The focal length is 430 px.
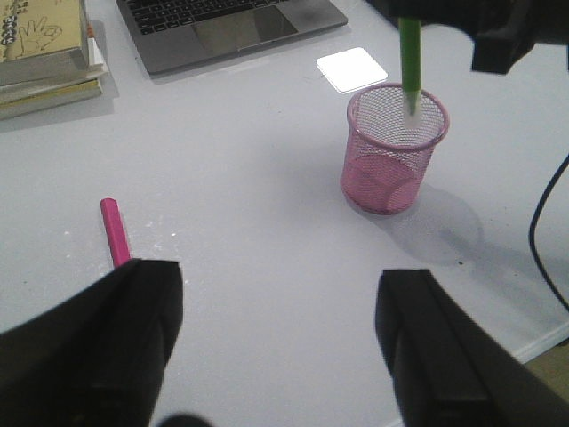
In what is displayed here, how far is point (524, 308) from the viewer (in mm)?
378

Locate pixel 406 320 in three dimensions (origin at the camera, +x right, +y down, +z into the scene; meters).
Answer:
(0.025, 0.026, 0.089)

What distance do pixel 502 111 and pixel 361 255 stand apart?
27.9 cm

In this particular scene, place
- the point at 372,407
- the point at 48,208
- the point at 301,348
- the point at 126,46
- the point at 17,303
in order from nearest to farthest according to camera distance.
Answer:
the point at 372,407 < the point at 301,348 < the point at 17,303 < the point at 48,208 < the point at 126,46

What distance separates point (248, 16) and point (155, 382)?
643 mm

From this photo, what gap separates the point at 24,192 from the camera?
462mm

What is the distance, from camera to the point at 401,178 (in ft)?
1.294

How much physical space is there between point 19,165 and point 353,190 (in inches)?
14.44

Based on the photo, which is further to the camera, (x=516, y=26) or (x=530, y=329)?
(x=530, y=329)

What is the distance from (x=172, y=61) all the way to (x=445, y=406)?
586 millimetres

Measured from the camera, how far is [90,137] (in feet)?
1.684

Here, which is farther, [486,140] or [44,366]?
[486,140]

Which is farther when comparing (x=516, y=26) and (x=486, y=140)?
(x=486, y=140)

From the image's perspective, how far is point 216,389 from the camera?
1.112 feet

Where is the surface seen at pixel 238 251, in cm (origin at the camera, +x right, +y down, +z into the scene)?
(-4.4, 5.5, 41.5)

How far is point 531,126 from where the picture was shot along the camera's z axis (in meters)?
0.518

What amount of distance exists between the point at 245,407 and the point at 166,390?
6.3 centimetres

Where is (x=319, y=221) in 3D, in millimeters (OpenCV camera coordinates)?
(34, 27, 436)

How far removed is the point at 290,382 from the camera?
342 millimetres

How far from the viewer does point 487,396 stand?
69mm

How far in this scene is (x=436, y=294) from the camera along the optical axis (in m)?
0.099

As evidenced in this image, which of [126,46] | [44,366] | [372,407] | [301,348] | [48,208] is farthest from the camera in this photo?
[126,46]
